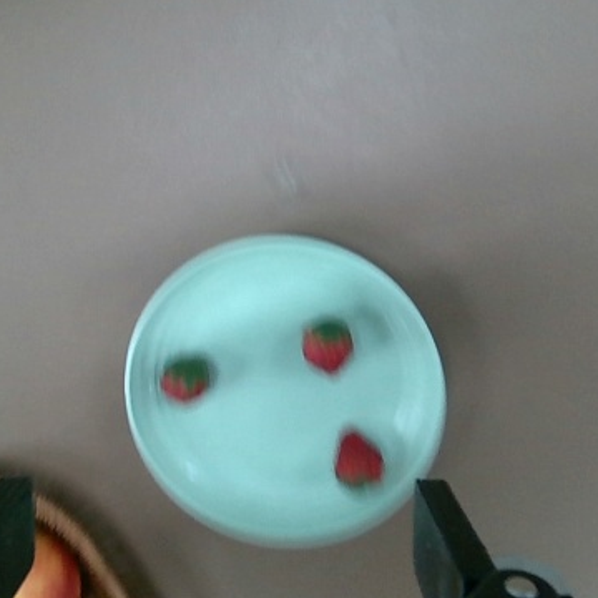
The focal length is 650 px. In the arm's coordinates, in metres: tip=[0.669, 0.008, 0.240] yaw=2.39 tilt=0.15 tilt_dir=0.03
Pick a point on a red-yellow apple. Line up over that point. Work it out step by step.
Red-yellow apple: at (37, 593)
Going straight down, the gripper lands at: (291, 274)
Gap right in the picture ≈ -0.153 m
Gap up in the picture ≈ -0.187 m
Picture right, in the arm's axes = (cos(yaw), sin(yaw)) = (cos(2.39), sin(2.39)) = (-0.731, 0.683)
Picture up, in the arm's axes = (-sin(yaw), cos(yaw)) = (-0.683, -0.731)
Move = gap right * picture right + gap up * picture up = -0.153 * (-0.731, 0.683) + (-0.187) * (-0.683, -0.731) = (0.240, 0.032) m
Goal = tip + move = (0.669, 0.008) + (0.240, 0.032) = (0.909, 0.040) m
Length of the move = sqrt(0.240^2 + 0.032^2) = 0.242 m
Lined up already (within 0.02 m)? 0.242 >= 0.02, so no
